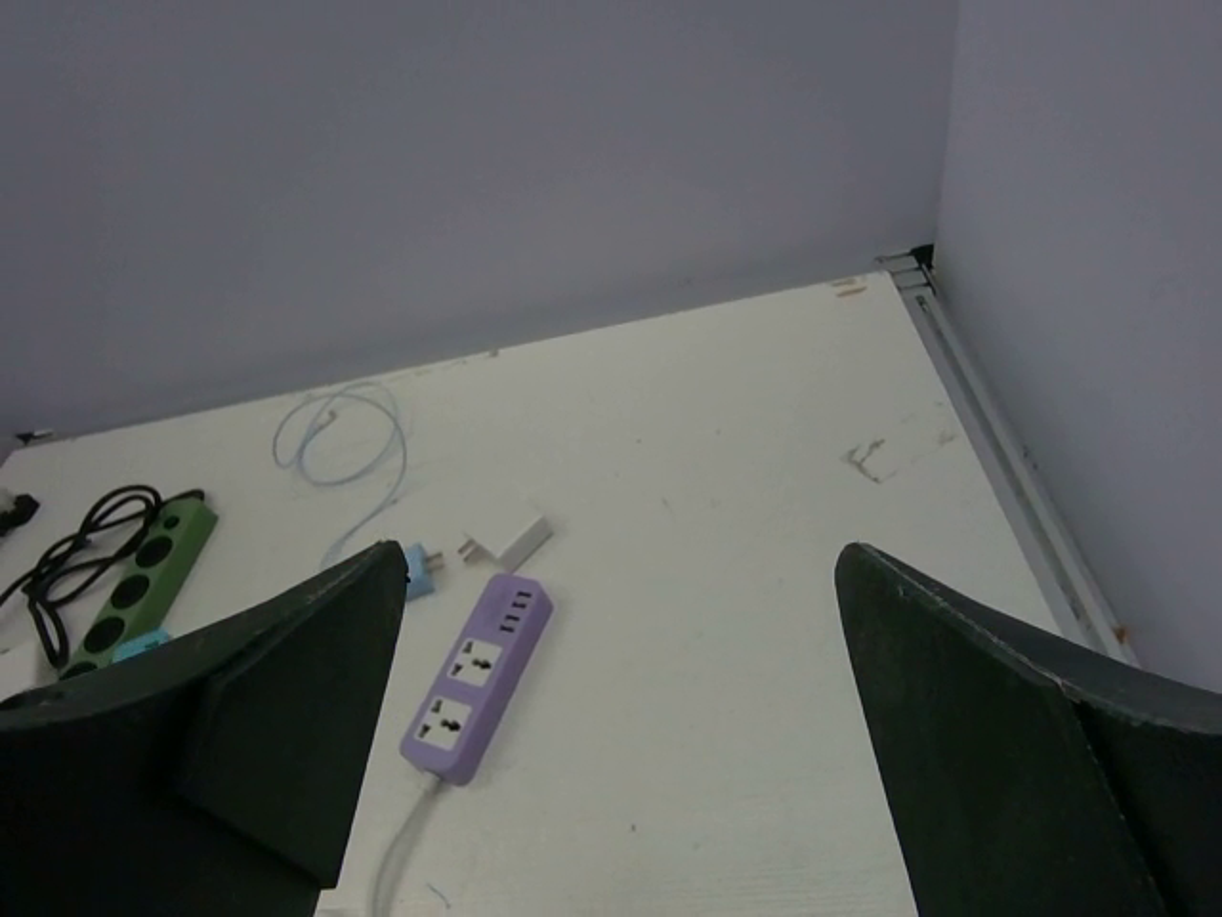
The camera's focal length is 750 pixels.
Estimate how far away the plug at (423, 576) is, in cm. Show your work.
Real size ≈ 4.1 cm
Edges: (422, 547), (424, 594)
Size in the image = √((424 − 422)² + (594 − 547)²) = 47 px
Depth = focal length × real size ÷ size in the image = 750 × 4.1 ÷ 47 = 65.4 cm
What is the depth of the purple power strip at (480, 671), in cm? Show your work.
Real size ≈ 15.7 cm
Edges: (430, 773), (526, 580)
Size in the image = √((526 − 430)² + (773 − 580)²) = 216 px
Depth = focal length × real size ÷ size in the image = 750 × 15.7 ÷ 216 = 54.5 cm
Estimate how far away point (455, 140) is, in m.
0.721
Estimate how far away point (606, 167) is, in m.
0.747
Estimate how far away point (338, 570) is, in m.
0.126
